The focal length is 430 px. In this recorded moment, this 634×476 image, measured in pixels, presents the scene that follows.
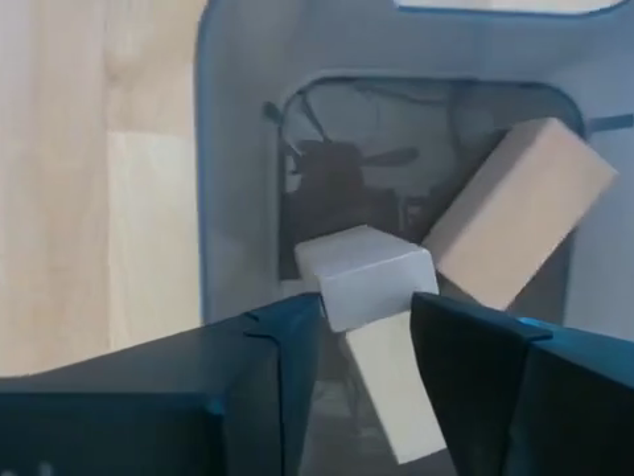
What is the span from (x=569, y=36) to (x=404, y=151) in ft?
0.259

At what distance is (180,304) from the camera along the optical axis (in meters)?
0.177

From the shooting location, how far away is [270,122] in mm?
167

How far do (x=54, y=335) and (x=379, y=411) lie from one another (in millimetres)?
136

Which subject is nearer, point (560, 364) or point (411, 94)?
point (560, 364)

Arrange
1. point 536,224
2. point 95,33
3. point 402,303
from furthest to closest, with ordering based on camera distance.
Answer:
point 95,33
point 536,224
point 402,303

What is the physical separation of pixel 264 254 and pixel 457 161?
86 millimetres

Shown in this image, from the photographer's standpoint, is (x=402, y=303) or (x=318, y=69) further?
(x=318, y=69)

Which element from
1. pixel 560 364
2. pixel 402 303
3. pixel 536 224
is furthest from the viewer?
pixel 536 224

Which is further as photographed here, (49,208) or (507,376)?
(49,208)

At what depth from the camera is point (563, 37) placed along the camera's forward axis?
0.165 m

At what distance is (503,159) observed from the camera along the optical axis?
5.89 inches

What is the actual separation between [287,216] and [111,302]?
8.0 centimetres

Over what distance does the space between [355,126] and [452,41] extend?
0.162 feet

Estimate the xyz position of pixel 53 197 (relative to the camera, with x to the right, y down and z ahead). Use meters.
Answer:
(-0.104, -0.016, 0.170)

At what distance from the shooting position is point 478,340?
73 mm

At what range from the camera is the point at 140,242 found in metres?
0.173

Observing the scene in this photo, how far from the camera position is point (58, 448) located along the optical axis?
0.123 ft

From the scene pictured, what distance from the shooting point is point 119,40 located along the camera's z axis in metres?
0.162

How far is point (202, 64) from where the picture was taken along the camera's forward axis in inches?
6.44

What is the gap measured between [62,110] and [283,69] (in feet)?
0.282

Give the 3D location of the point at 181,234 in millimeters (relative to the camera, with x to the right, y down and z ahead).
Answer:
(-54, -1, 173)

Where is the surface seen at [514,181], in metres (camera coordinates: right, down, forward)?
(0.065, -0.018, 0.138)
